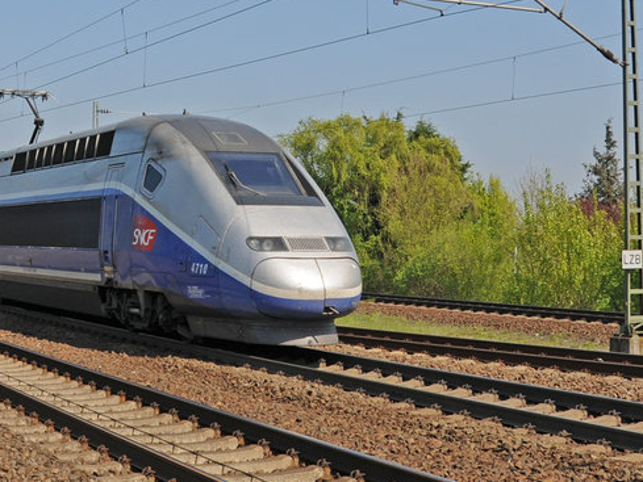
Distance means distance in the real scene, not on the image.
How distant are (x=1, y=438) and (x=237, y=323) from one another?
5837 mm

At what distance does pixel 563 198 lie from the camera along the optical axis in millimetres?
32151

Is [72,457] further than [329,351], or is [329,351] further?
[329,351]

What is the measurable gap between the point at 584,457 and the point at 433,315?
57.2ft

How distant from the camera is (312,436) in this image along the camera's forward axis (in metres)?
9.83

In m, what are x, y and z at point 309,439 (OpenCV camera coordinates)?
(-0.13, 1.67, 8.83)

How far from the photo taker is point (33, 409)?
10.9m

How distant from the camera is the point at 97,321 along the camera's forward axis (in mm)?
20980

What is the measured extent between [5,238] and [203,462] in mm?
15547

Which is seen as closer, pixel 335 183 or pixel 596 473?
pixel 596 473

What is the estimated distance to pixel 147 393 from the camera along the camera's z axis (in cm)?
1136

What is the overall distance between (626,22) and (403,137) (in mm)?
33671

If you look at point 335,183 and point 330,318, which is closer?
point 330,318

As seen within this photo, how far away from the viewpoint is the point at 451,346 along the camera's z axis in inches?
667

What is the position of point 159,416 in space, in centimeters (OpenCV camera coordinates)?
(-170, 185, 1068)

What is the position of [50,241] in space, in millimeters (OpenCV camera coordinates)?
(-5461, 32, 20045)

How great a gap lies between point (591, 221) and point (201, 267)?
65.4 ft

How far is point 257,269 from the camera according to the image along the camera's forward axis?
1412 centimetres

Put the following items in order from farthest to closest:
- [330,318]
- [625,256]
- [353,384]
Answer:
[625,256]
[330,318]
[353,384]

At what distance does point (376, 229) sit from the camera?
4895 centimetres

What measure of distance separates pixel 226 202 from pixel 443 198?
29.1 meters

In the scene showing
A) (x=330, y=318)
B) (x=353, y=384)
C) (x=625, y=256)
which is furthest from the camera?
(x=625, y=256)

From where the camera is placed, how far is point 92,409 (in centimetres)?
1107
